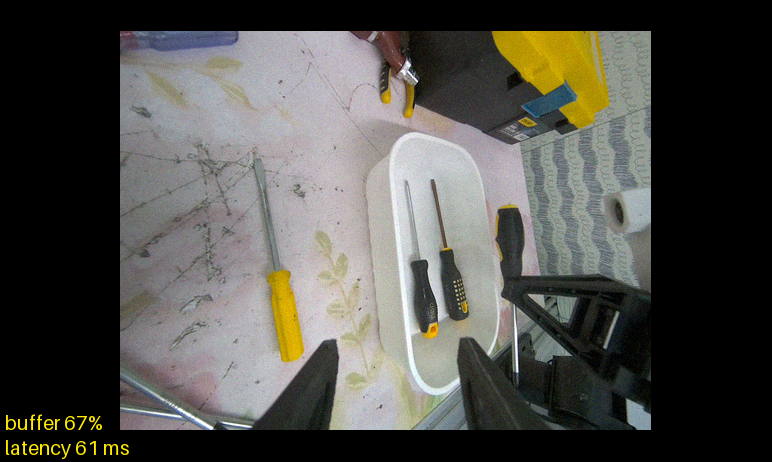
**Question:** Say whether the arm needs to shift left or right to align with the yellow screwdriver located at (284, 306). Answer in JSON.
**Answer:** {"answer": "left"}

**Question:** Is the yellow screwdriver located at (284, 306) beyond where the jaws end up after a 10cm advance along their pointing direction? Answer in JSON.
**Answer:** {"answer": false}

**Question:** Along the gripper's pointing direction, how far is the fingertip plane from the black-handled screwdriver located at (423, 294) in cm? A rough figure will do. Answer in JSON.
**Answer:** {"answer_cm": 15}

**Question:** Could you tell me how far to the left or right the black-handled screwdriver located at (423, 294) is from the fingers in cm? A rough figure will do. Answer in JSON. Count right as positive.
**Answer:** {"right_cm": 3}

